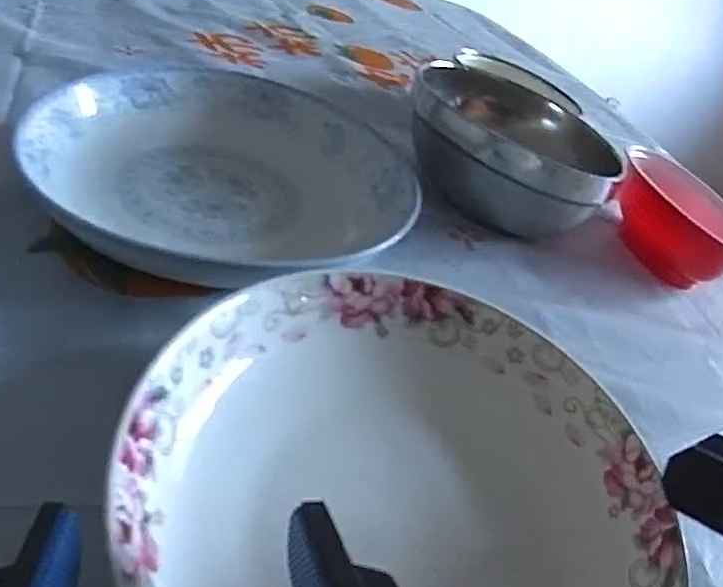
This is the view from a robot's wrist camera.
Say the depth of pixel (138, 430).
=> 0.136 metres.
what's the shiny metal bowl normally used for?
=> holding or mixing food
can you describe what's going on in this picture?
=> several dishes are set out on a table with a pale cloth that has orange designs on it. there are two shallow patterned dishes, a shiny metal bowl and a red bowl, with part of another rim showing behind the metal one. dark gripper parts poke in at the bottom and right edges.
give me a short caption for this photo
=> assorted dishes on a patterned tablecloth
